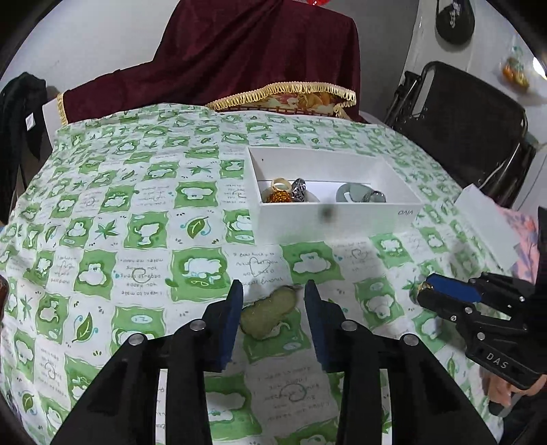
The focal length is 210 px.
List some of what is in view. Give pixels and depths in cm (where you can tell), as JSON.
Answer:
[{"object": "dark chair", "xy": [462, 129]}, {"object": "white box lid", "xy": [485, 222]}, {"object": "green-gold cloud-shaped pendant", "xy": [269, 313], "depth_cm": 12.6}, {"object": "maroon cloth", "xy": [260, 62], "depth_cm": 33.2}, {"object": "white open box", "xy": [336, 218], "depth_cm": 17.1}]

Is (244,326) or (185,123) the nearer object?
(244,326)

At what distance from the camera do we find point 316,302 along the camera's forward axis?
0.303 feet

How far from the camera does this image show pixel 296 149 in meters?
0.216

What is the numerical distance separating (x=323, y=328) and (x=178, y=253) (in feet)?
0.409

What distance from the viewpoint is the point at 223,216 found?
0.190 m

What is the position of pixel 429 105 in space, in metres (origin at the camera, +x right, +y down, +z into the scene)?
(0.631, -0.518, 0.561)

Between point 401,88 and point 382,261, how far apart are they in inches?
34.41

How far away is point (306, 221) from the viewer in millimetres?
165

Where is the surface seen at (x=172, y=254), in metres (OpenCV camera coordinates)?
(-0.080, 0.017, 0.151)

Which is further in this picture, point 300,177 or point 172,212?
point 300,177

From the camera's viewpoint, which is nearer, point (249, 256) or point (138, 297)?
point (138, 297)

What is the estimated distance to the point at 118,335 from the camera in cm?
10.0

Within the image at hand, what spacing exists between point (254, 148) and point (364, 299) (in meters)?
0.176

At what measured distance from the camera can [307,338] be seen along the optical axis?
0.421 feet

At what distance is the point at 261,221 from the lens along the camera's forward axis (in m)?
0.156

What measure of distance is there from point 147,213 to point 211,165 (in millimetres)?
103

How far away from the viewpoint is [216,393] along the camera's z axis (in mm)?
94
